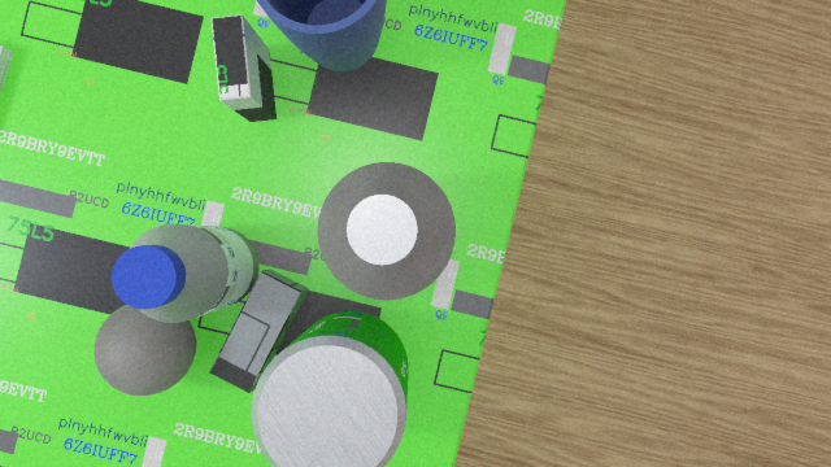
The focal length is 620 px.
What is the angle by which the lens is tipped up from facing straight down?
0 degrees.
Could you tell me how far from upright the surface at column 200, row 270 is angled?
30 degrees.
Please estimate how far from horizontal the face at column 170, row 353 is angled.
51 degrees.
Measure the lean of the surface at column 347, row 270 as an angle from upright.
37 degrees.
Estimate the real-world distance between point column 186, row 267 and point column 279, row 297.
3.2 inches.
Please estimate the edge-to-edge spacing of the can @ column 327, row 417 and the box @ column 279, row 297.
0.4 inches.
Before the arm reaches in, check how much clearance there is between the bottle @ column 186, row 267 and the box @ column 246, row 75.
2.7 inches.
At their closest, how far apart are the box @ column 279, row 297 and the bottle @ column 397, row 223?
1.2 inches.
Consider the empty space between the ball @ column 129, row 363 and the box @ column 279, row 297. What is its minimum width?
0.5 inches.
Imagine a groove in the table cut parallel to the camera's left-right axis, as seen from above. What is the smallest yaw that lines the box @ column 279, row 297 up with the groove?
63 degrees.
